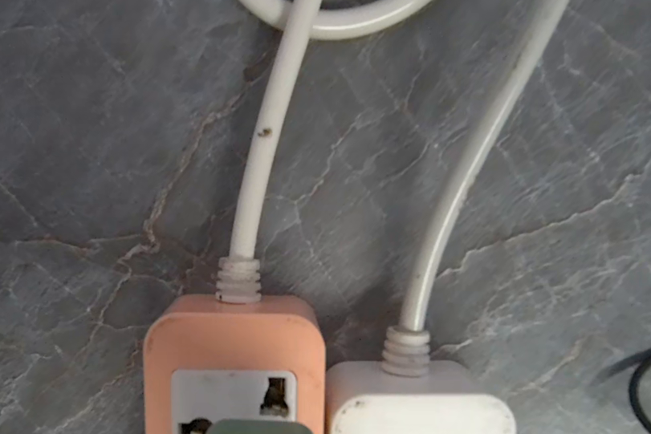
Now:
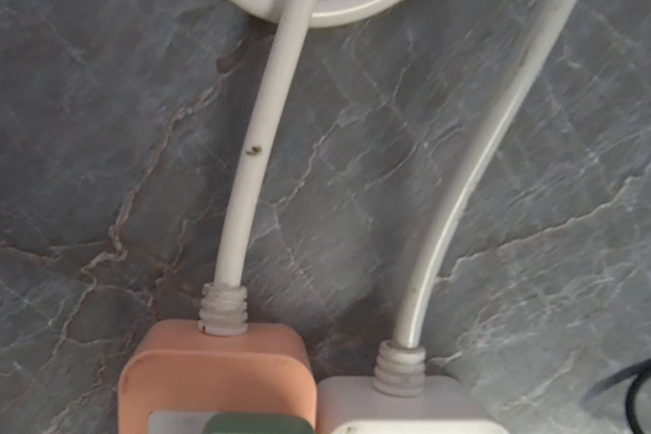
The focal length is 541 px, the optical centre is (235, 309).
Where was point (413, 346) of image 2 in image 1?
[418, 329]
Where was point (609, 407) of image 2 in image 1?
[614, 394]
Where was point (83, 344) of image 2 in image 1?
[118, 329]
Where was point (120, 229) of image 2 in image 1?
[154, 224]
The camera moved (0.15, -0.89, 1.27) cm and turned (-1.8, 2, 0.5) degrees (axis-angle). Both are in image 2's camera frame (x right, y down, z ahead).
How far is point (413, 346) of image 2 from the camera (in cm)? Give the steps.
Match in image 1: (418, 329)
Lens distortion: small
Without the rotation = (418, 329) rotated by (1.8, -2, -0.5) degrees = (397, 310)
Shift in y = 310 − 346 = -36 px
Pixels from centre = 310 − 309 = 1 px
Depth = (focal length × move down − pixels from centre × move ahead) / shift = (541 × (-0.89) − 1 × 1.27) / (-36) = (-481.49 − 1.27) / (-36) = -482.76 / (-36) = 13.4 cm
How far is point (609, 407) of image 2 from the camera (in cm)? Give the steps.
Match in image 1: (614, 394)
Lens distortion: small
Without the rotation = (614, 394) rotated by (1.8, -2, -0.5) degrees = (586, 372)
Shift in y = 372 − 407 = -35 px
Pixels from centre = 372 − 309 = 63 px
Depth = (focal length × move down − pixels from centre × move ahead) / shift = (541 × (-0.89) − 63 × 1.27) / (-35) = (-481.49 − 80.01) / (-35) = -561.5 / (-35) = 16.0 cm
